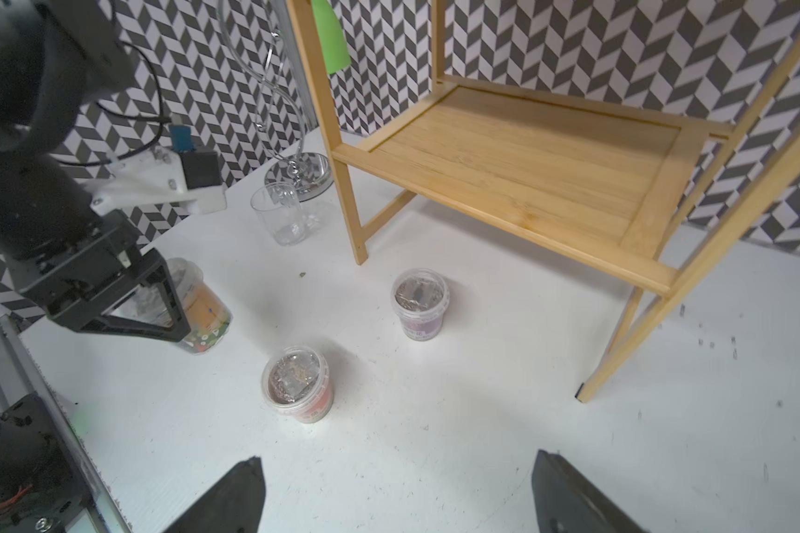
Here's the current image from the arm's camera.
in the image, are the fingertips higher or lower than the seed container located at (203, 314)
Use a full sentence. The fingertips are lower in the image.
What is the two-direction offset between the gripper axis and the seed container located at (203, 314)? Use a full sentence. The alignment correction needed for the seed container located at (203, 314) in the gripper's frame is 16.8 centimeters to the left and 7.3 centimeters down.
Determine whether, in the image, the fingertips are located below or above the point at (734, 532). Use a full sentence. The fingertips appear above the point at (734, 532) in the image.
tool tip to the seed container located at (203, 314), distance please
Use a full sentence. Right now, the seed container located at (203, 314) is 27.4 centimeters from the gripper tips.
